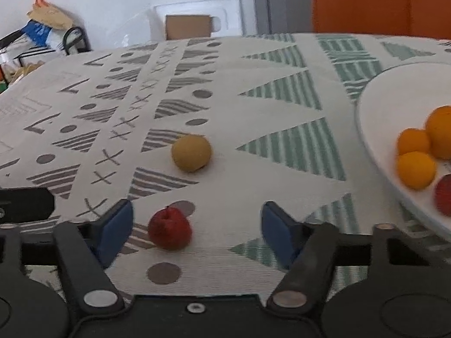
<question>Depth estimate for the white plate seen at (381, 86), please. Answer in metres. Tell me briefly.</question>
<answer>Approximately 0.215 m.</answer>
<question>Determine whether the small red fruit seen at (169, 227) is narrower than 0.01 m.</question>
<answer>no</answer>
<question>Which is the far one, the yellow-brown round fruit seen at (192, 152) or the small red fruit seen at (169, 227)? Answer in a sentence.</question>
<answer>The yellow-brown round fruit is the farther one.</answer>
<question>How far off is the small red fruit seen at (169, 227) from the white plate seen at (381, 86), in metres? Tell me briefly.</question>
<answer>Straight line: 0.184 m.</answer>
